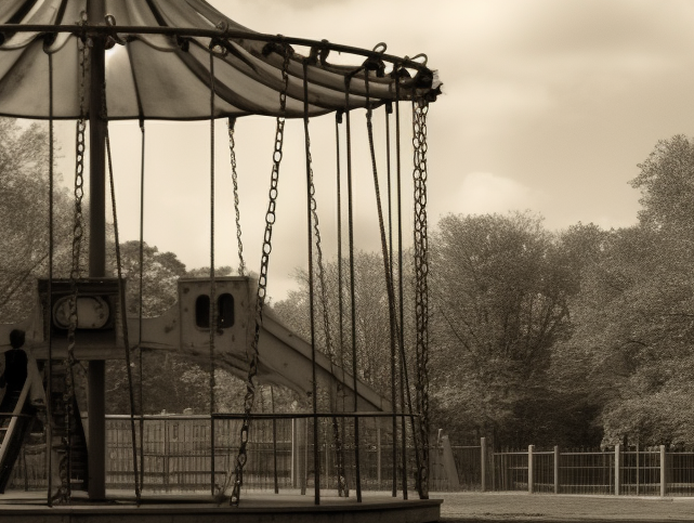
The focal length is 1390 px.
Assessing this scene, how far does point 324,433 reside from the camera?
33558mm

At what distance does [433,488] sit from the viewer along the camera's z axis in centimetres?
3736

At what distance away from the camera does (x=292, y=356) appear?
21.7 m

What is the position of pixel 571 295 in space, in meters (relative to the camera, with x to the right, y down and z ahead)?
(9.54, 1.41, 58.68)

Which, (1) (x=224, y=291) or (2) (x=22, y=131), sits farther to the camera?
(2) (x=22, y=131)

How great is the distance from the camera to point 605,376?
51.9 metres

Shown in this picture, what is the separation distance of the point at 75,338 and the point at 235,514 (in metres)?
2.85

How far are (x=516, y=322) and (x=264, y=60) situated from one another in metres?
42.2

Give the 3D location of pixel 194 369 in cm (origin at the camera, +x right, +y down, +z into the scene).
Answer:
(-685, 490, 6325)

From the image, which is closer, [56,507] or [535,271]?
[56,507]

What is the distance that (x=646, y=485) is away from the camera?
34.6 meters

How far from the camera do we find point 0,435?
19744 mm

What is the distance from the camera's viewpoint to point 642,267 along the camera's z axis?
50402 millimetres

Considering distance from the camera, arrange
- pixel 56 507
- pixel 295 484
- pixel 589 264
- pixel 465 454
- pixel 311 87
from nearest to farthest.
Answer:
pixel 56 507 → pixel 311 87 → pixel 295 484 → pixel 465 454 → pixel 589 264

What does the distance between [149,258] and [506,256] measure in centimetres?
1970

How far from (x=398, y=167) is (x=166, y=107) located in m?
5.41

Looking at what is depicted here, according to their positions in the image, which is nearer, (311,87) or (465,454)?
(311,87)

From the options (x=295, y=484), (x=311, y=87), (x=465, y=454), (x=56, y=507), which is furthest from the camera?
(x=465, y=454)

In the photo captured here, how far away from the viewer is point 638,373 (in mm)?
45242

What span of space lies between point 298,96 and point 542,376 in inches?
1540

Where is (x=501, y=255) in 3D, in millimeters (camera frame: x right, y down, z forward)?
(6338, -276, 56717)

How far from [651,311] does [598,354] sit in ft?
11.3

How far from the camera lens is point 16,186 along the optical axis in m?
43.3
